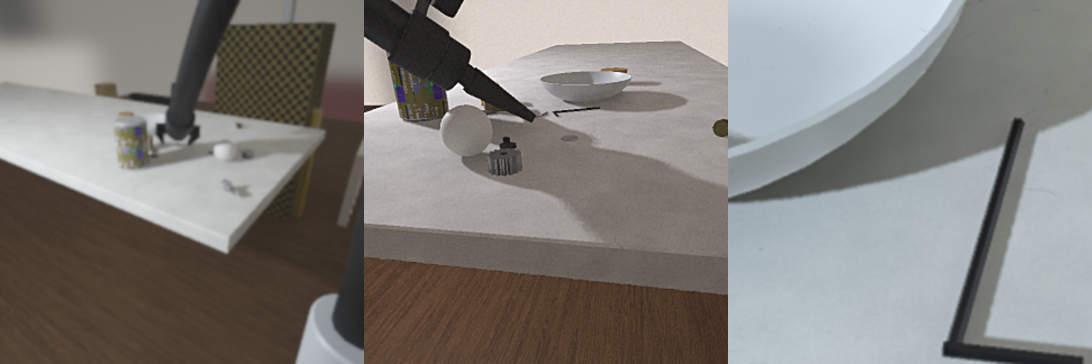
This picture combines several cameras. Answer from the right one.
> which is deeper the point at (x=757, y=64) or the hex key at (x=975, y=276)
The point at (x=757, y=64)
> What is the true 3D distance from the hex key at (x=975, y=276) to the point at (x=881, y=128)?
6.1 centimetres
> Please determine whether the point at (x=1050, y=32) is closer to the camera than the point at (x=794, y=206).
No
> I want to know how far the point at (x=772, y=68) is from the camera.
27.1 centimetres
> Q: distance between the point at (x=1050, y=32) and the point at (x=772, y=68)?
7.9 centimetres
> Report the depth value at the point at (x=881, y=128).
25.0 centimetres
